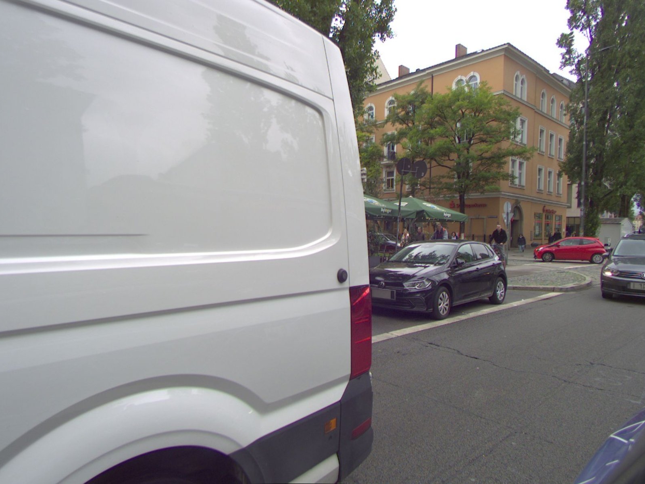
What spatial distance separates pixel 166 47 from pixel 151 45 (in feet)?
0.15

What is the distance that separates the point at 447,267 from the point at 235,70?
7.03 m

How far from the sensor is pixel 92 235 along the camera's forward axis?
99cm

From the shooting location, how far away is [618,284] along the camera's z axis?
1000 cm

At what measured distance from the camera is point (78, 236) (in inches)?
38.2

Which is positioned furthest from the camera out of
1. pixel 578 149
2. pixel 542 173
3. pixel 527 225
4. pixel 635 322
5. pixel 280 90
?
pixel 542 173

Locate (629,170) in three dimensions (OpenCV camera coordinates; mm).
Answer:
(22359, -5028, 30386)

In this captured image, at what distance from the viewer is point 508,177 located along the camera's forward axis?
1296 inches

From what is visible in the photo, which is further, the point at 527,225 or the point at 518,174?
the point at 527,225

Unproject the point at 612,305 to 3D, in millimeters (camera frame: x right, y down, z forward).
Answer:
(6367, 1331, 9174)

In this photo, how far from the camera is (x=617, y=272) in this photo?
10.1 meters

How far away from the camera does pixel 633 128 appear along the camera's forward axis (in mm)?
31043

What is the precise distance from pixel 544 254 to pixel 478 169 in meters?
14.5

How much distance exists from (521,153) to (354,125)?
33.6 metres

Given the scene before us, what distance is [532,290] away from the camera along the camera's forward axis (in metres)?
11.3

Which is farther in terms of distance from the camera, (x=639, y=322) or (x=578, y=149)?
(x=578, y=149)

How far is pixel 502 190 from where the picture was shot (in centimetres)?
3467

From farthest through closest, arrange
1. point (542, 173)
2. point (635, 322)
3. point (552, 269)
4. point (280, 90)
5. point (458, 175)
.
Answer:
point (542, 173) → point (458, 175) → point (552, 269) → point (635, 322) → point (280, 90)

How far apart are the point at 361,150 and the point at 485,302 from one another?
8125mm

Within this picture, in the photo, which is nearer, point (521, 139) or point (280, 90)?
point (280, 90)

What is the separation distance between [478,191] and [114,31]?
38094 millimetres

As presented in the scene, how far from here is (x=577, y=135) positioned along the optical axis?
103 ft

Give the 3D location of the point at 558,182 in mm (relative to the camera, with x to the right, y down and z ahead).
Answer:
(25083, -6070, 44088)
